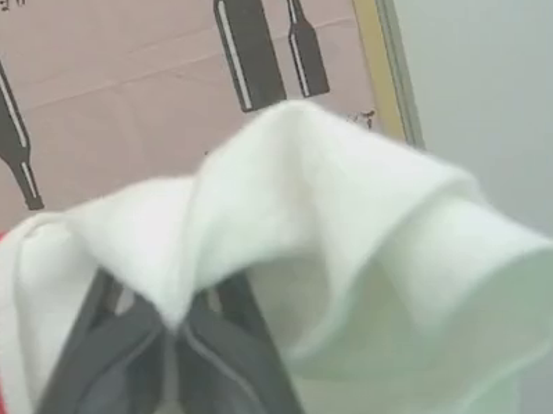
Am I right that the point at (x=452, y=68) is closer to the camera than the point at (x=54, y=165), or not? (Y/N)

N.

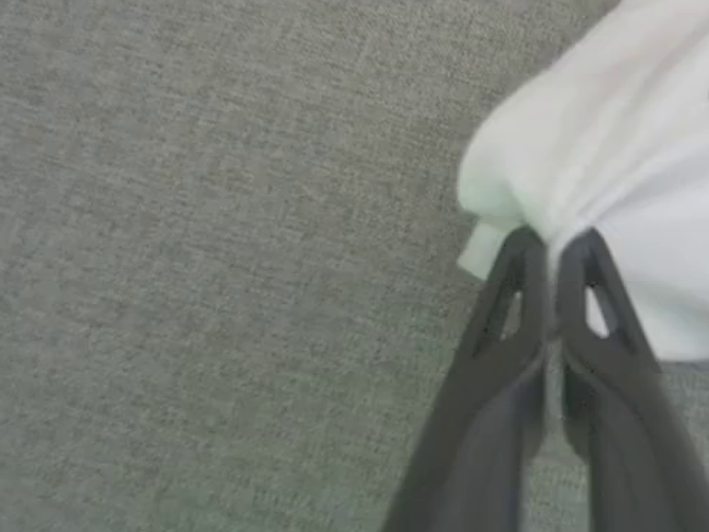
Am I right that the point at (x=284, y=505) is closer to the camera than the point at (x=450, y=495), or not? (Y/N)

N.

